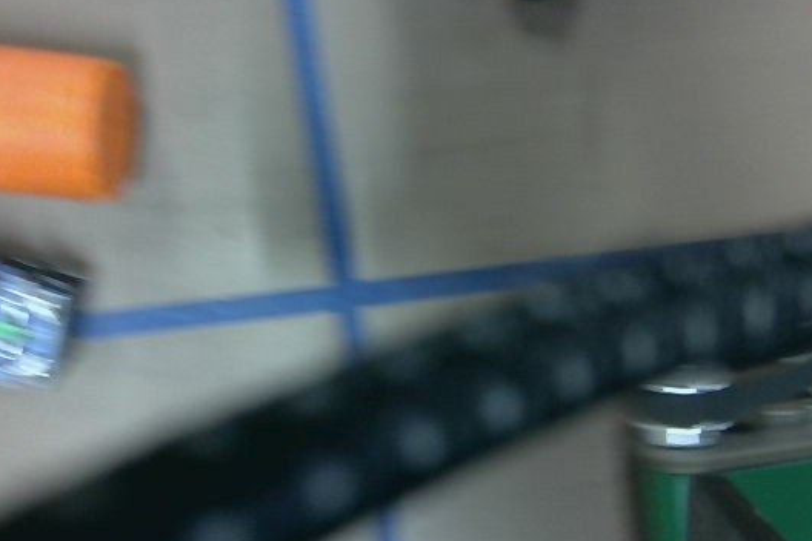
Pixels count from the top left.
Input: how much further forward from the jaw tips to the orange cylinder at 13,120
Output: Looks like 5.6 cm.
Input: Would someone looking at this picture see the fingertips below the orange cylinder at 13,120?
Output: Yes.
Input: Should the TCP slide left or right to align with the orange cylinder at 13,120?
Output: Confirmed: left.
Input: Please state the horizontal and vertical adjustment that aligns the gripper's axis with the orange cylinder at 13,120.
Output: It's 12.8 cm left and 8.6 cm up.
